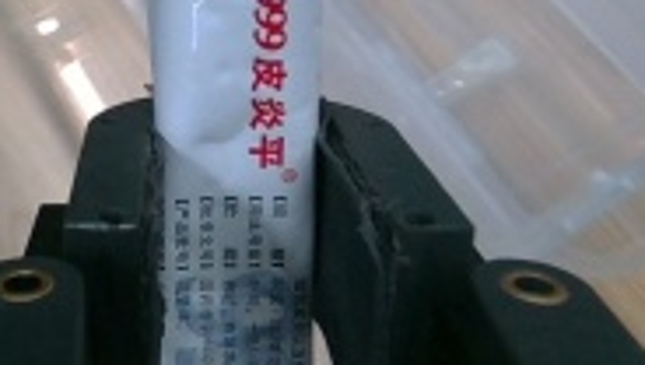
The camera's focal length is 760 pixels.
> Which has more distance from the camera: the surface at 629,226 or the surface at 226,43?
the surface at 629,226
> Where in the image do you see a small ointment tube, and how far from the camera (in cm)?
236,131, 9.2 centimetres
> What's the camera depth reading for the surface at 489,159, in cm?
36.3 centimetres
